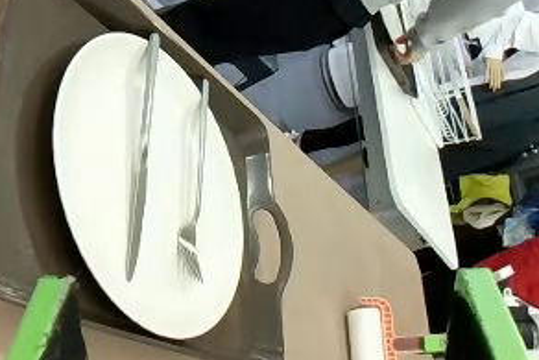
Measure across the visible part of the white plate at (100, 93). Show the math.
Actual size ≈ 24.9 cm
Edge pixels: (106, 36), (188, 337)
Size in the image = sqrt((188 - 106)^2 + (337 - 36)^2) = 312 px
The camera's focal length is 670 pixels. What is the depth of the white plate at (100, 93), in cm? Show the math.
Distance from the camera = focal length * actual size / size in the image = 670 * 24.9 / 312 = 53.5 cm
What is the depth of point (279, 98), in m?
3.181
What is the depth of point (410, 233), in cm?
149.9
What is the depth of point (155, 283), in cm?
50.9
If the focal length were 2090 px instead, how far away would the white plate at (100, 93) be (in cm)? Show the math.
Distance from the camera = focal length * actual size / size in the image = 2090 * 24.9 / 312 = 166.8 cm
